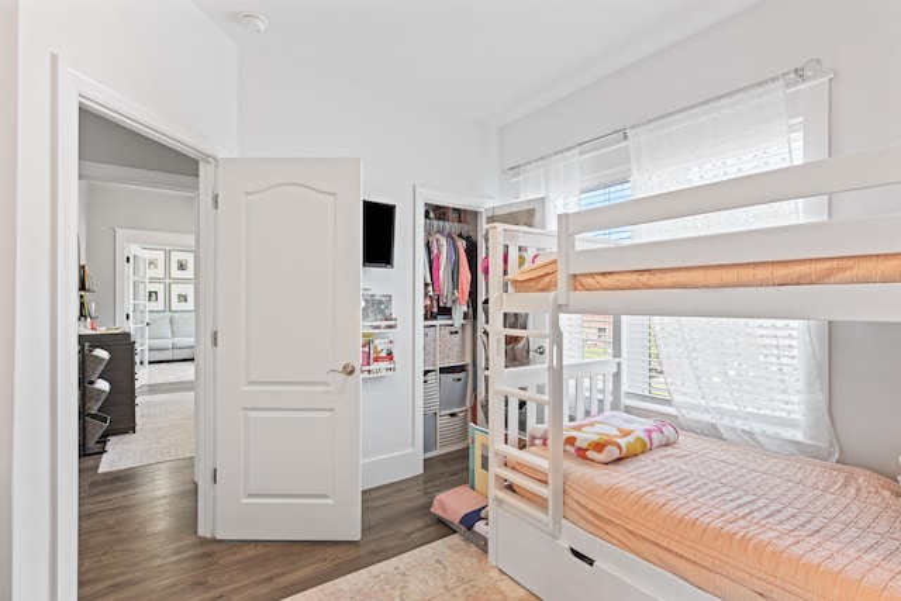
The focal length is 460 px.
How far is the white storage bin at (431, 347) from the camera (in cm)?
390.2
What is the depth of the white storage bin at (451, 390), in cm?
402.3
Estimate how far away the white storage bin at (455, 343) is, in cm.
403.5
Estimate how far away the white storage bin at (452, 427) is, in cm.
402.7
